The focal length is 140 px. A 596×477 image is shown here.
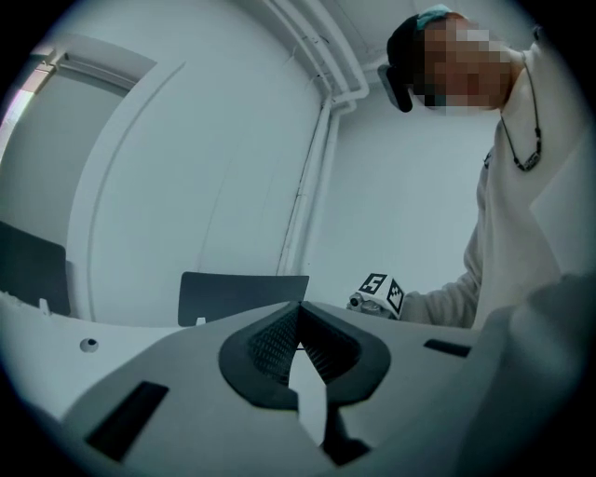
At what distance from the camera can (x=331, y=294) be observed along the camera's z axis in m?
1.005

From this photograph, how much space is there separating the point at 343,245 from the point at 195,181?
3.296 ft

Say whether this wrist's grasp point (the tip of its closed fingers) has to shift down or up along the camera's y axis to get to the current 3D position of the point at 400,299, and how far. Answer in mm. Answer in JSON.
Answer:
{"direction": "down", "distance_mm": 70}

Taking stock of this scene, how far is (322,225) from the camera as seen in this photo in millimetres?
1192

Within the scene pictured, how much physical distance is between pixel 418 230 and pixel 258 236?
1028mm

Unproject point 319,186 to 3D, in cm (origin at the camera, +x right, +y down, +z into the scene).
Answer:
(17.9, -42.9, 120.1)

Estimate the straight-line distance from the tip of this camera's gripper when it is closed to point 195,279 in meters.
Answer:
0.527

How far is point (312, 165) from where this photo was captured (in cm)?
100.9

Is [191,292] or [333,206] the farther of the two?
[333,206]

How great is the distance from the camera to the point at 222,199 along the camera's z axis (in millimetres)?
600

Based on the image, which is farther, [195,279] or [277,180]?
[277,180]

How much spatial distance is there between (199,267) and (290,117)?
1.121 m

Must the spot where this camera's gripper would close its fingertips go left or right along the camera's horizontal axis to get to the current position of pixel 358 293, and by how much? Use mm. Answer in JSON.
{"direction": "right", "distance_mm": 111}

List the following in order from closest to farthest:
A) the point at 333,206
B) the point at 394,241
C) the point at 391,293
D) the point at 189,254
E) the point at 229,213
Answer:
the point at 391,293, the point at 189,254, the point at 229,213, the point at 394,241, the point at 333,206

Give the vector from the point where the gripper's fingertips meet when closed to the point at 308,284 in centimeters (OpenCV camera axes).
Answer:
(6.7, 35.9, 101.8)

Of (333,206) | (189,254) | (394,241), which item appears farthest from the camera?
(333,206)

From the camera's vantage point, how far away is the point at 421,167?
0.814 metres

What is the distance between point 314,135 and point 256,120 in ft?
1.988

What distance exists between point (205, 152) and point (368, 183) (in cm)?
111.9

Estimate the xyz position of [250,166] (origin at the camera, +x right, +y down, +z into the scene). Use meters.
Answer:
(-0.263, -0.372, 0.693)

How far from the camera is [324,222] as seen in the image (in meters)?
1.188

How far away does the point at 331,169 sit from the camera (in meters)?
1.275

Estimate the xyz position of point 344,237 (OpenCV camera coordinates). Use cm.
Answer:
(34.5, 1.5, 106.2)

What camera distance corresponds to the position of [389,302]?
0.203 metres

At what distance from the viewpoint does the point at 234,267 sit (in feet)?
2.239

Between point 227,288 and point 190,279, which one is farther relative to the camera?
point 227,288

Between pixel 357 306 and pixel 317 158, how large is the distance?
1088mm
